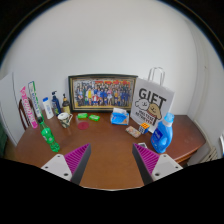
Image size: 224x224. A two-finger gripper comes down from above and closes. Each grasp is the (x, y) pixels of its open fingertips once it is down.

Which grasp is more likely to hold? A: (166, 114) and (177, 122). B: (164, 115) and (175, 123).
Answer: B

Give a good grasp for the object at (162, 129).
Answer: [[162, 115], [173, 124]]

